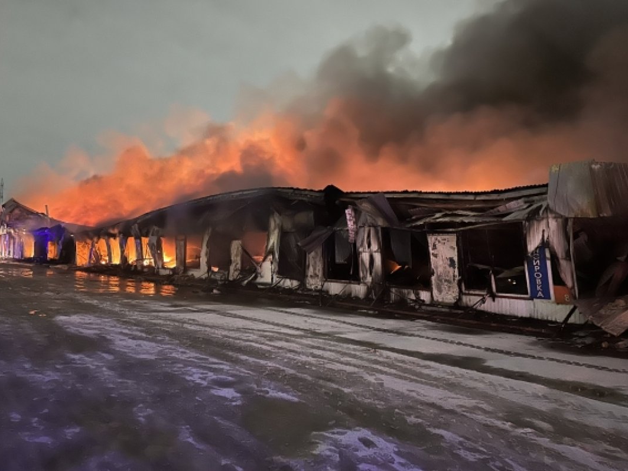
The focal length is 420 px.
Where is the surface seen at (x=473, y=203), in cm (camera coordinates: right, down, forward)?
(442, -88, 1177)

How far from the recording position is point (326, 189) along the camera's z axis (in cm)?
1514

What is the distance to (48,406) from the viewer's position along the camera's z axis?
169 inches

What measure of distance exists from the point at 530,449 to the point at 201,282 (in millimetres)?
19410

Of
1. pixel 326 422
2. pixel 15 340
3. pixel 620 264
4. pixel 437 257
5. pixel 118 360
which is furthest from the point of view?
pixel 437 257

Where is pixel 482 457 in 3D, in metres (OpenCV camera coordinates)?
(1.39, 1.82, 3.49)

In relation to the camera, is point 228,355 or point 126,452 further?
point 228,355

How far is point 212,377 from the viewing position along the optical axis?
5.41m

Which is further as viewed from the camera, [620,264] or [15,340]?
[620,264]

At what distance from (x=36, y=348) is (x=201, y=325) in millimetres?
3305

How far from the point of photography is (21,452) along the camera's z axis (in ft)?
10.9

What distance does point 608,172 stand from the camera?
362 inches

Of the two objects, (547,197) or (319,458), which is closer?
(319,458)

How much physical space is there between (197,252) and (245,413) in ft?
74.2

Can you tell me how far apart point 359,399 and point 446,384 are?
134 cm

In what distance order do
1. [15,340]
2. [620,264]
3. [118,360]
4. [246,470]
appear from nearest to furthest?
[246,470], [118,360], [15,340], [620,264]

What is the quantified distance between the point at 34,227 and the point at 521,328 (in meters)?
53.3

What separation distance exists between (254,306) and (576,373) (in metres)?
9.14

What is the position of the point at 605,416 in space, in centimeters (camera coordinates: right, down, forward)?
(305, 190, 448)

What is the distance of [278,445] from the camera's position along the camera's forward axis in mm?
3578

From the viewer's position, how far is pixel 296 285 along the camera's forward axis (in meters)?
17.1

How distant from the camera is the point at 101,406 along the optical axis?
14.3 ft

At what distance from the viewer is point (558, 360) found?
22.6ft
